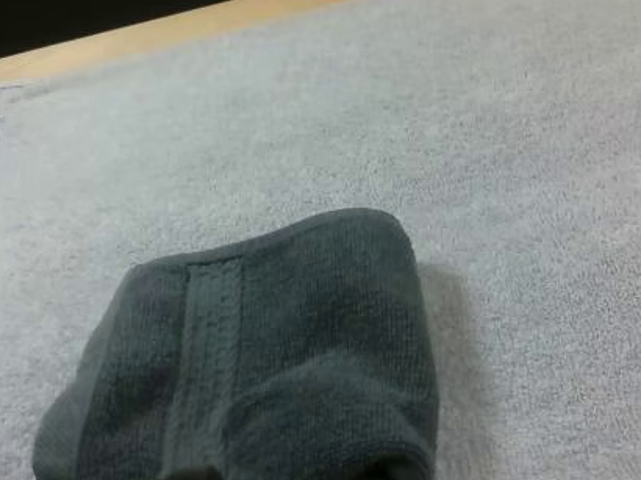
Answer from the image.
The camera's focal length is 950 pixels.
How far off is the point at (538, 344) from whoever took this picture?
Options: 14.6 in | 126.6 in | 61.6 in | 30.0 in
14.6 in
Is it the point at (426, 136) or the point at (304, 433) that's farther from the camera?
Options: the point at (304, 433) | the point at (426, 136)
the point at (426, 136)
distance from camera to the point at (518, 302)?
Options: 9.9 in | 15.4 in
15.4 in
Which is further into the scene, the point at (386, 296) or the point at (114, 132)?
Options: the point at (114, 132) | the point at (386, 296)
the point at (114, 132)
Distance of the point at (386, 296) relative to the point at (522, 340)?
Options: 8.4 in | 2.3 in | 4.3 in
2.3 in
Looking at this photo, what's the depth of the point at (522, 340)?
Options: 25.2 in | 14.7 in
14.7 in
